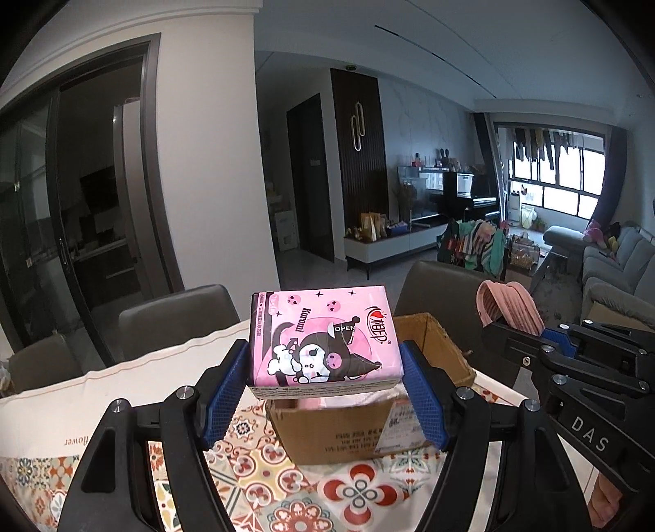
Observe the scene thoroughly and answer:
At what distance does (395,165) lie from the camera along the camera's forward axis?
9.240 feet

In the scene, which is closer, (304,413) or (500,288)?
(500,288)

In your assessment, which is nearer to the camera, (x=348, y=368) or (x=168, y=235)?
(x=348, y=368)

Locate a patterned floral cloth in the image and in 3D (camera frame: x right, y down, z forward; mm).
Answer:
(352, 491), at (37, 282, 243)

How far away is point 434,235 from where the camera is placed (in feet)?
9.661

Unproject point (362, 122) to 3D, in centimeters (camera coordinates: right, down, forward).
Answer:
(42.3, -172.3, 237.1)

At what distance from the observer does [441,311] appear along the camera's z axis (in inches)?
22.07

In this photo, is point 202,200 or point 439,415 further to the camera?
point 202,200

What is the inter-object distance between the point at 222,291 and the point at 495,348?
666 mm

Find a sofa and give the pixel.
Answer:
(614, 262)

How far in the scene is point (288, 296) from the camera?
0.387ft

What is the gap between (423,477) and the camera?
243 mm

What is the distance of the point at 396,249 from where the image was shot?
8.636 feet

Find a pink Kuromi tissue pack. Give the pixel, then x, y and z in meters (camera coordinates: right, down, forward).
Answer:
(321, 342), at (-0.001, 0.027, 0.105)

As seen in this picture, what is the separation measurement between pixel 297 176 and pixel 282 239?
3.128ft

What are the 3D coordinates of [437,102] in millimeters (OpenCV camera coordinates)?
(1731, -2705, 2874)

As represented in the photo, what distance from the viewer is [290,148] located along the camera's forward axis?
3184 millimetres

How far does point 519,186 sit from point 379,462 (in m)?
5.919

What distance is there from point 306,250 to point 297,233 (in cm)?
31.1

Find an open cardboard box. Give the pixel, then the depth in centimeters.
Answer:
(340,430), 24.1 centimeters

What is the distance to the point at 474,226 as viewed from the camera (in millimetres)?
1197
